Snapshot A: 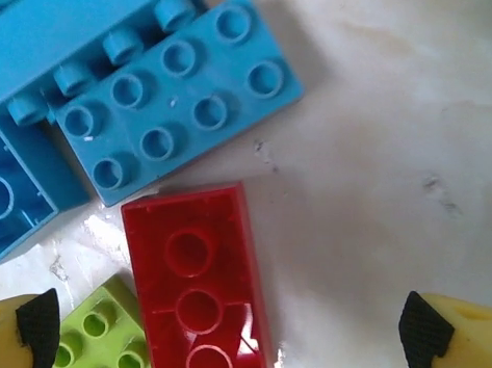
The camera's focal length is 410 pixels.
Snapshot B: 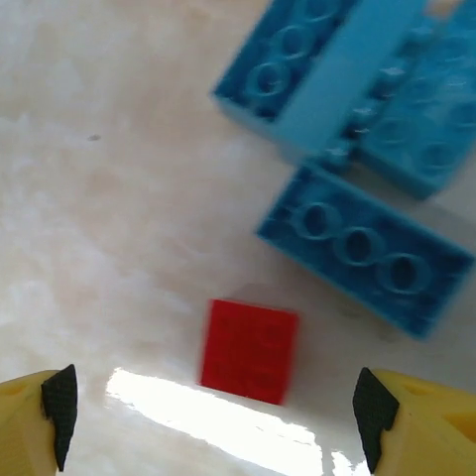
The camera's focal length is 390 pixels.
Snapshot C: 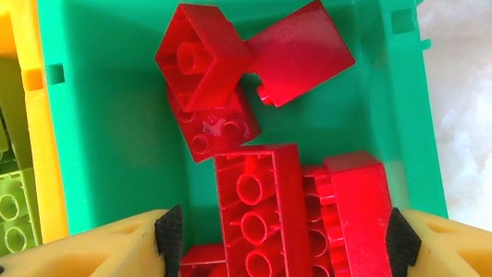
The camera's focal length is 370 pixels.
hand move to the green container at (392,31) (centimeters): right 3.2; up 4.2; forward 3.4
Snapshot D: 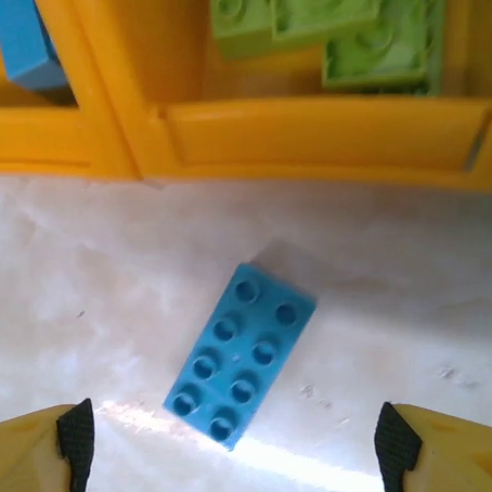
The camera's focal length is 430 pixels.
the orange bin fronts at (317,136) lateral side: right
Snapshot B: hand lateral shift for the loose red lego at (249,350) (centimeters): right 1.2
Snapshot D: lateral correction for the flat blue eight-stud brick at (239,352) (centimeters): right 0.3
